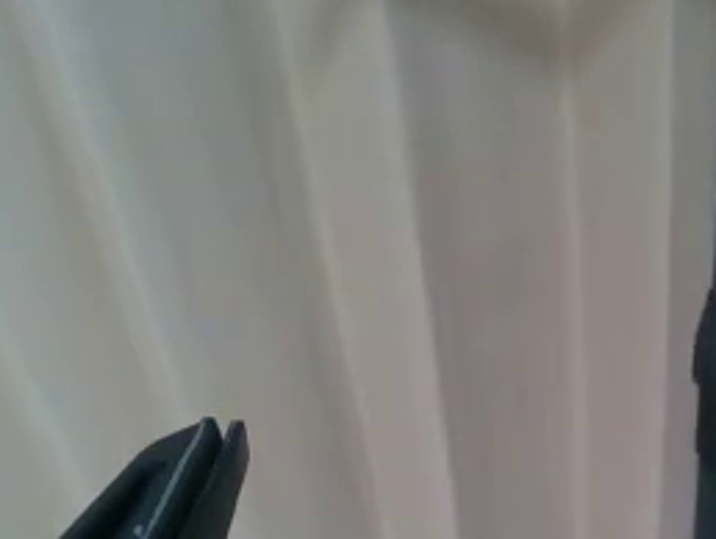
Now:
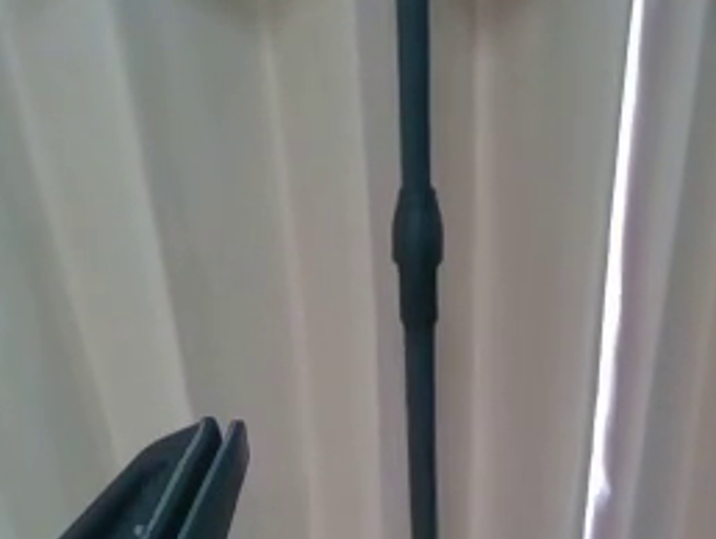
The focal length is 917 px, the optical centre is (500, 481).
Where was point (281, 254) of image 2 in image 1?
[566, 318]
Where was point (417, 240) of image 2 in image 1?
out of view
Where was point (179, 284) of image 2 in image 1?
[450, 351]
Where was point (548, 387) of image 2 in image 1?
out of view
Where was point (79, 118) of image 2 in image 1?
[358, 170]
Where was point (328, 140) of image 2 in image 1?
[631, 195]
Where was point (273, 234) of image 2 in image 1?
[559, 297]
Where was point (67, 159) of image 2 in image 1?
[346, 212]
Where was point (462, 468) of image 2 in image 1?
out of view
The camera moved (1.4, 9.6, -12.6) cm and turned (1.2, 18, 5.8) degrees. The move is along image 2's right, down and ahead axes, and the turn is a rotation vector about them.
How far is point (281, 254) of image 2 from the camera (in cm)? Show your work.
Match in image 1: (566, 318)
Lens distortion: small
Corrected for the turn = (566, 318) rotated by (-1.2, -18, -5.8) degrees = (258, 342)
Disparity in y = 342 - 254 = 88 px
Pixels from centre = 342 - 481 = -139 px
Depth = (focal length * move down - pixels from centre * move ahead) / disparity = (917 * 9.6 - (-139) * (-12.6)) / 88 = (8803.2 - 1751.4) / 88 = 7051.8 / 88 = 80.1 cm
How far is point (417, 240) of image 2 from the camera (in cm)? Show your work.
Match in image 1: out of view, so can't triangulate
Estimated depth ~ 59.1 cm
